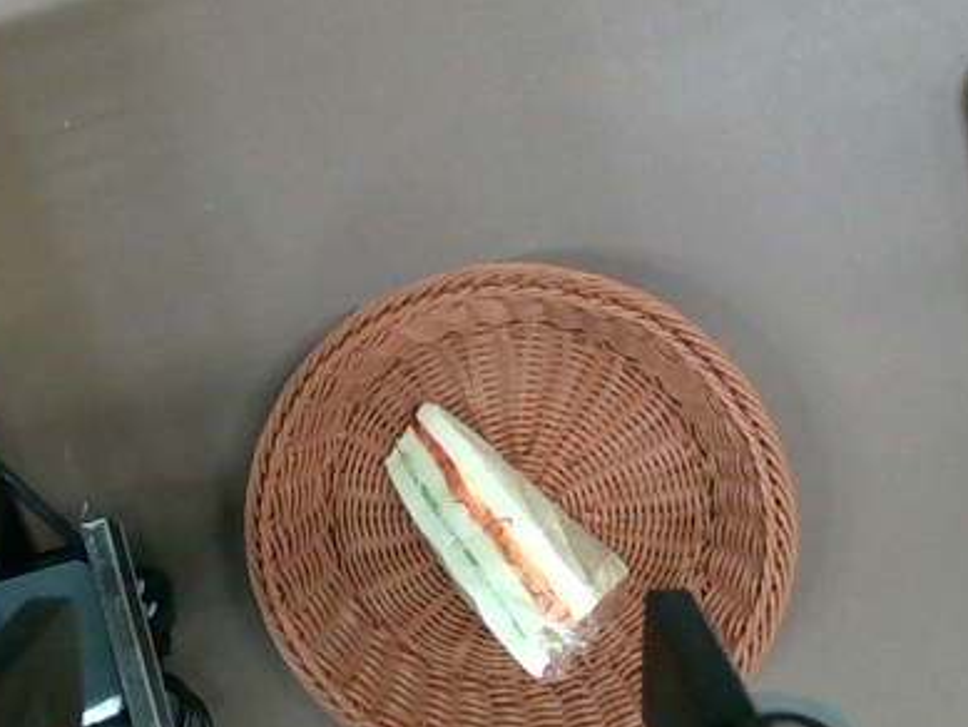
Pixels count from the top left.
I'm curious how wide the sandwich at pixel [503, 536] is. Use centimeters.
Around 6.1 cm across.

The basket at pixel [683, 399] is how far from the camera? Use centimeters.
Depth: 53.8 cm.

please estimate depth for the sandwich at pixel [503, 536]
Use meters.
Roughly 0.479 m from the viewpoint.

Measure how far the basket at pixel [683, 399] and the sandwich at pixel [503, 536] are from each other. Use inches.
~5.2 in

